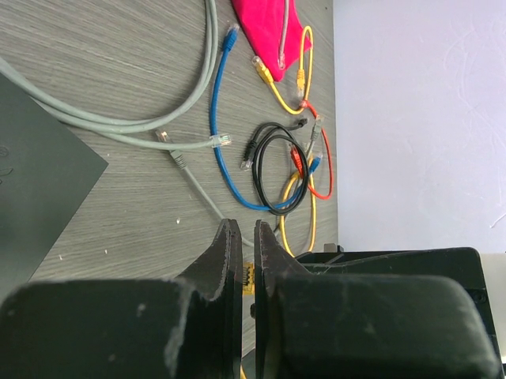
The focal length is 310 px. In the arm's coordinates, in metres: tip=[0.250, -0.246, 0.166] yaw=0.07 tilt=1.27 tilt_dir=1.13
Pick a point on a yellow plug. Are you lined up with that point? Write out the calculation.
Yellow plug: pixel (262, 70)
Spot straight below the gripper: (76, 227)
Offset right in the image: about 0.234 m
Offset up in the image: about 0.219 m
Image right, in the arm's axes = (cos(yaw), sin(yaw)) = (cos(0.07), sin(0.07)) = (0.998, 0.070)
Image up, in the arm's axes = (-sin(yaw), cos(yaw)) = (-0.070, 0.998)
Move = offset right * image right + offset up * image up = 0.234 * (0.998, 0.070) + 0.219 * (-0.070, 0.998) = (0.218, 0.235) m
New position = tip + move = (0.250, -0.246) + (0.218, 0.235) = (0.468, -0.011) m
Length of the move = sqrt(0.218^2 + 0.235^2) = 0.321 m
Lined up (within 0.02 m)? 0.321 >= 0.02, so no
